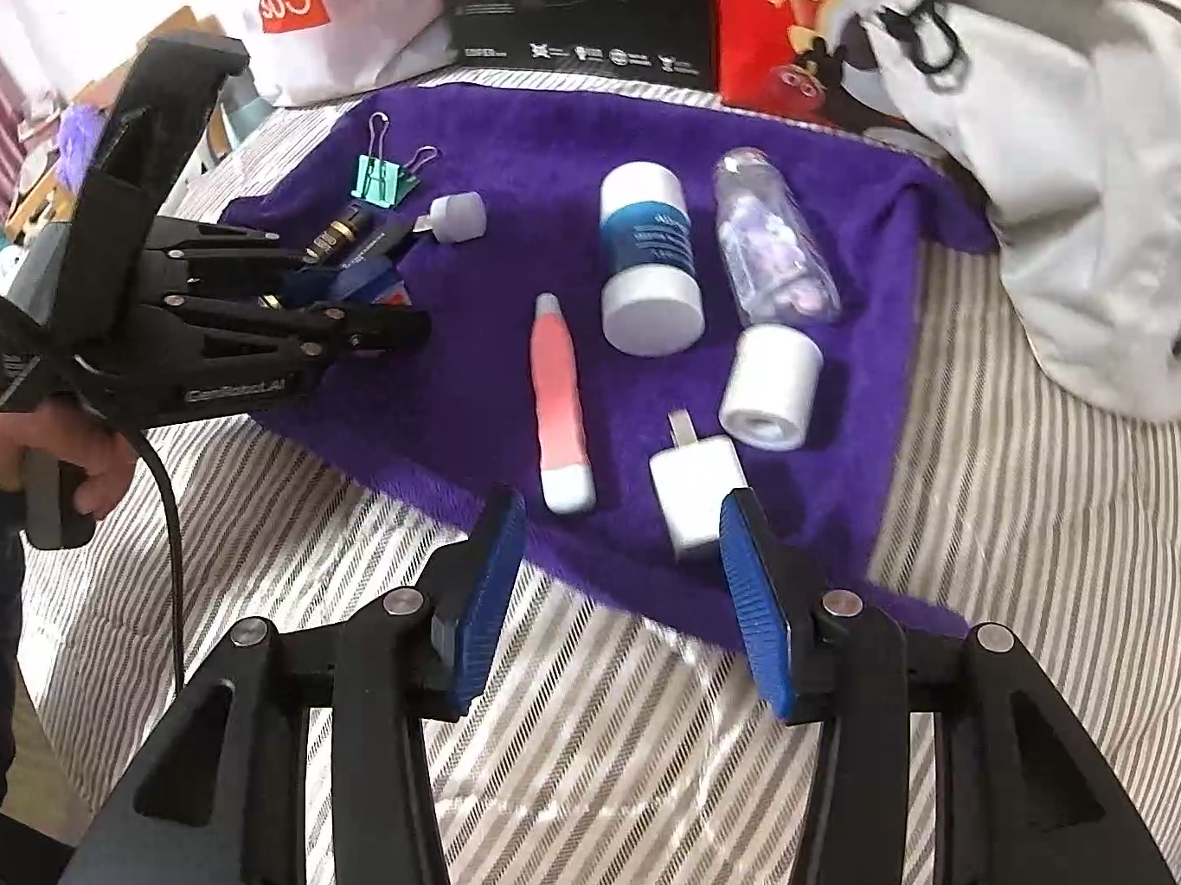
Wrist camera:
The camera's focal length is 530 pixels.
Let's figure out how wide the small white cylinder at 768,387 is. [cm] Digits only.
2.9
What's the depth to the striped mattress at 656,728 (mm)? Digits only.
137
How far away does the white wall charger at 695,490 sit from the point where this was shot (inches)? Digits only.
5.8
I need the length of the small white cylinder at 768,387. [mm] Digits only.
41
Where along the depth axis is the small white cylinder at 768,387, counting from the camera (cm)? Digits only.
16.1
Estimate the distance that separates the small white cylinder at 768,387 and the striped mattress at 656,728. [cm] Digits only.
11.4
